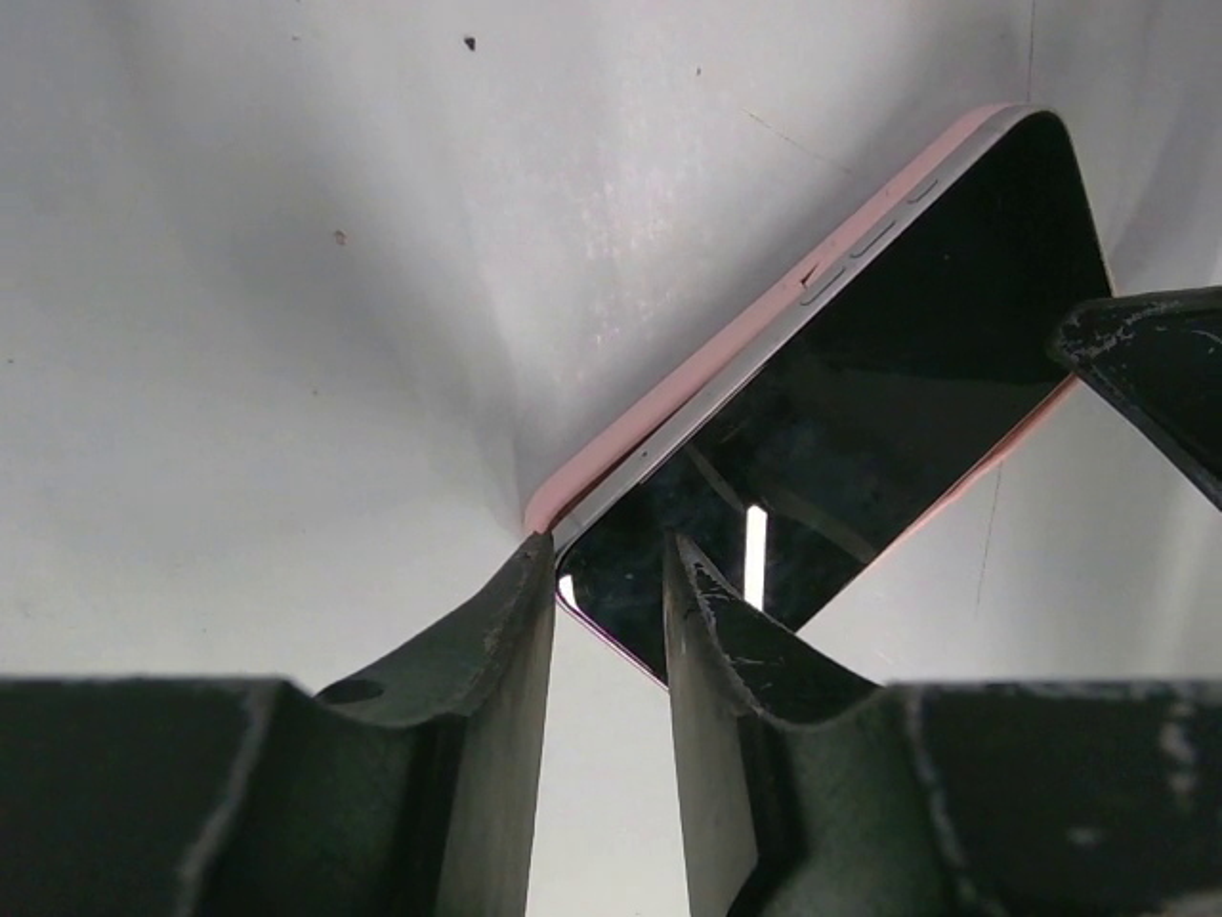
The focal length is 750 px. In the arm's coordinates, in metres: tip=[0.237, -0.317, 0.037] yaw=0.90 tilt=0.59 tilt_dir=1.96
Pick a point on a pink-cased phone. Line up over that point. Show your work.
Pink-cased phone: at (898, 363)
Going straight down, the gripper lands at: (591, 527)
Offset right in the image ≈ 0.073 m
Offset up in the image ≈ 0.030 m
Image right, in the arm's axes = (cos(yaw), sin(yaw)) = (cos(0.90), sin(0.90)) = (0.622, 0.783)
Image up, in the arm's axes = (-sin(yaw), cos(yaw)) = (-0.783, 0.622)
Move = offset right × image right + offset up × image up = 0.073 × (0.622, 0.783) + 0.030 × (-0.783, 0.622) = (0.022, 0.076) m
Goal = tip + move = (0.237, -0.317) + (0.022, 0.076) = (0.259, -0.241) m
Length of the move = √(0.022² + 0.076²) = 0.079 m
Lined up before moving (within 0.02 m)? 0.079 ≥ 0.02, so no
